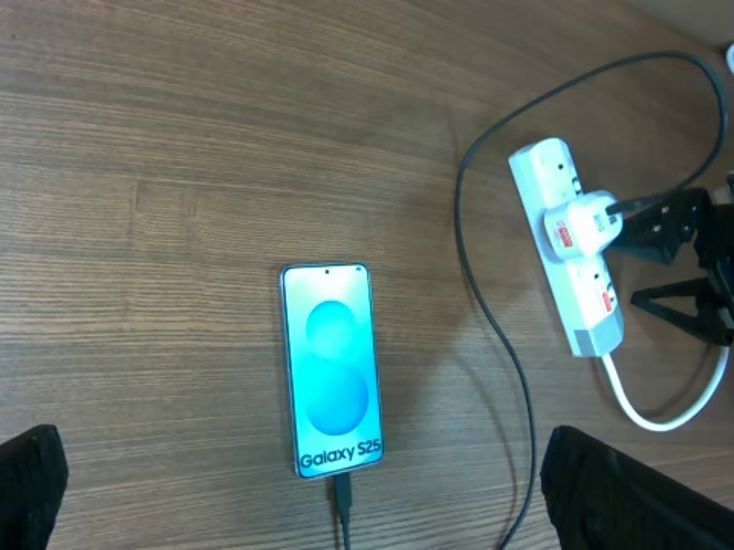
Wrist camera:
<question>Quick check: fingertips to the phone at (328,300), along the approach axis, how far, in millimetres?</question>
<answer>About 240 millimetres.</answer>
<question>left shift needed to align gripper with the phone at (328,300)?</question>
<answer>No.</answer>
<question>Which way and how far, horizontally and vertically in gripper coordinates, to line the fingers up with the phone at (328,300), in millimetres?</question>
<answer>Right 12 millimetres, down 100 millimetres.</answer>
